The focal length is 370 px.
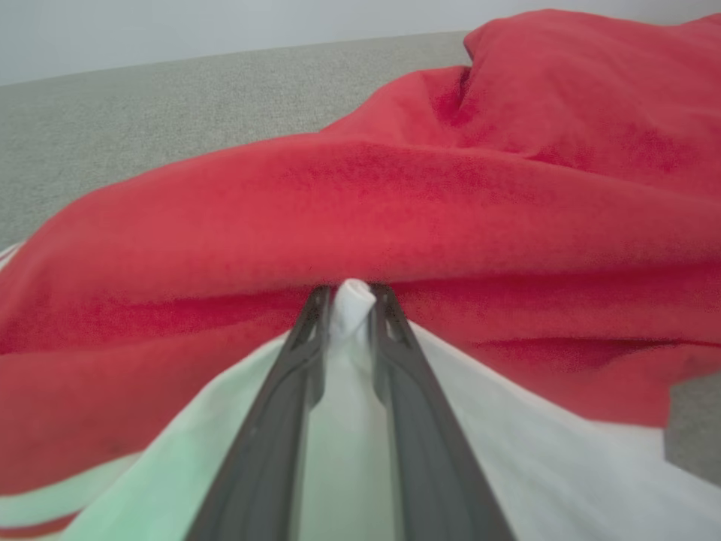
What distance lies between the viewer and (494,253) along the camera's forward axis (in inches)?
3.94

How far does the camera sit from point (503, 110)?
0.15 metres

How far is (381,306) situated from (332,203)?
0.108 feet

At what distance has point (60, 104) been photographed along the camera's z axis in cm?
21.7

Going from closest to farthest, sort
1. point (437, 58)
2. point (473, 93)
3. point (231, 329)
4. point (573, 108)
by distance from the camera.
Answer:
point (231, 329), point (573, 108), point (473, 93), point (437, 58)

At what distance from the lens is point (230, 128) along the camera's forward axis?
0.625ft

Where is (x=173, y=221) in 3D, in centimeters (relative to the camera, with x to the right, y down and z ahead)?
(-5.2, -1.4, 9.9)

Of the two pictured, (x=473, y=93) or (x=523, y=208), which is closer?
(x=523, y=208)

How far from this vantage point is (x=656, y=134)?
142 millimetres

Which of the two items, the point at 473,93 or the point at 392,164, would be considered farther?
the point at 473,93

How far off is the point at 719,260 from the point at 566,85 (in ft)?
0.27

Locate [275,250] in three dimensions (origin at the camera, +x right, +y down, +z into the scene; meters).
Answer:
(-0.023, -0.005, 0.096)

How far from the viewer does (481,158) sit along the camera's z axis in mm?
107

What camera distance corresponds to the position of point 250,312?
10.2cm

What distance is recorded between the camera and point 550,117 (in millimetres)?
136

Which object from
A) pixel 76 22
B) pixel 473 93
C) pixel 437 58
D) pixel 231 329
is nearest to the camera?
pixel 231 329

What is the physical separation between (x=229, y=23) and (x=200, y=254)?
42.3 cm

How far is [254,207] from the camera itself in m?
0.10

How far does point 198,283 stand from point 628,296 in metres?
0.12

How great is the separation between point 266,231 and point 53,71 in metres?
0.47

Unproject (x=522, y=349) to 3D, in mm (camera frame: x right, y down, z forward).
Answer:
(48, 23, 108)

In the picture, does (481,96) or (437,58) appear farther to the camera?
(437,58)

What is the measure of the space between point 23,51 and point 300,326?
0.51 metres
